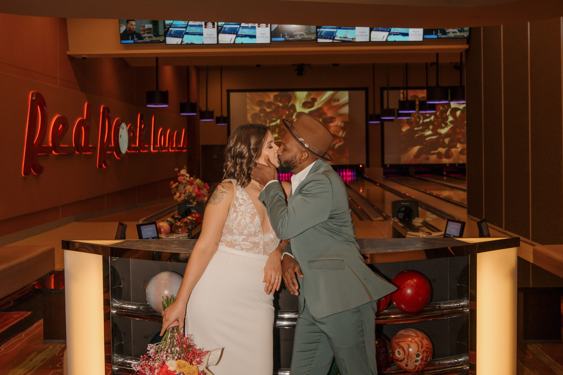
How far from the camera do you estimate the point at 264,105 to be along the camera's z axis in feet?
54.8

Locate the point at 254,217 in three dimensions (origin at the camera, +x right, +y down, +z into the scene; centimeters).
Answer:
(-9, 11, 159)

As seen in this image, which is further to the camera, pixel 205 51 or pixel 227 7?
pixel 205 51

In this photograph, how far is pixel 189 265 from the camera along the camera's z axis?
1531mm

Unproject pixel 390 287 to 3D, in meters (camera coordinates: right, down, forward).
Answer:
(0.37, 0.34, 1.55)

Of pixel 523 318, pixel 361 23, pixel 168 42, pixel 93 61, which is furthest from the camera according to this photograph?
pixel 93 61

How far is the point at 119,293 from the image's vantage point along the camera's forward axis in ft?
6.50

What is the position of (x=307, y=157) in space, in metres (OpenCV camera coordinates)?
(0.09, -0.10, 1.58)

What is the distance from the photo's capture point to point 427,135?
17.0m

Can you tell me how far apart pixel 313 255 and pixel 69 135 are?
22.3 feet

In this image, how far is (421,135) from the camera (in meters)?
17.0

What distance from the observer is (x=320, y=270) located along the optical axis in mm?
1500

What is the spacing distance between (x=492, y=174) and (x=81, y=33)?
6963 mm

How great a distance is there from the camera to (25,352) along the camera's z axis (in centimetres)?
288

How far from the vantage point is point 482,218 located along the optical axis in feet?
23.2

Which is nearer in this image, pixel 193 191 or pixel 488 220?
pixel 193 191

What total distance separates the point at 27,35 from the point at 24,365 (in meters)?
5.15

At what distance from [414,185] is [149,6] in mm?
11697

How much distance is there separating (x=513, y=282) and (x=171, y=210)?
5.93 meters

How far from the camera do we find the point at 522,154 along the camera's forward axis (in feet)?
19.0

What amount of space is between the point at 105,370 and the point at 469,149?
24.4 feet

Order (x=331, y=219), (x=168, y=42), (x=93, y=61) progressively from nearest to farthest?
(x=331, y=219) → (x=168, y=42) → (x=93, y=61)

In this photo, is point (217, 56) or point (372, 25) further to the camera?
point (217, 56)
